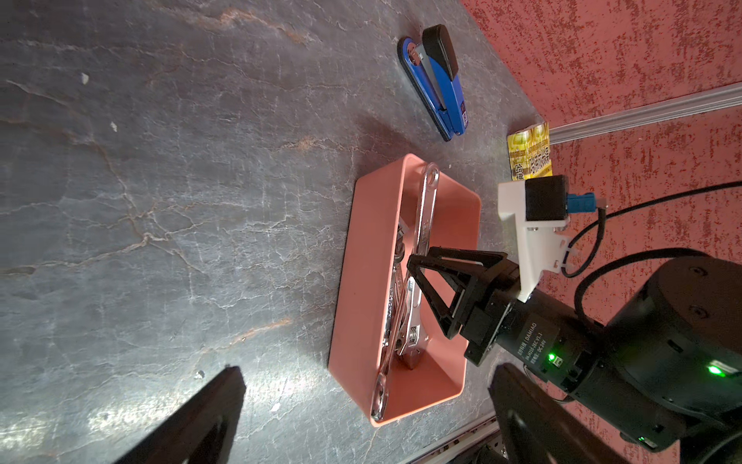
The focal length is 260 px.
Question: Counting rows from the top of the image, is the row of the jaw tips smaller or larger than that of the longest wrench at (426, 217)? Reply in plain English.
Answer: The row number is larger for the jaw tips.

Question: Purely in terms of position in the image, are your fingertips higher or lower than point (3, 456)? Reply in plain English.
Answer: The fingertips are higher in the image.

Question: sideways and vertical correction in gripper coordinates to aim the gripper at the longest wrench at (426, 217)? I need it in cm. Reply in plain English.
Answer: It's 6.2 cm to the right and 2.7 cm down in the gripper's frame.

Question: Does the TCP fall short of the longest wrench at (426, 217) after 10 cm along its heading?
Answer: yes

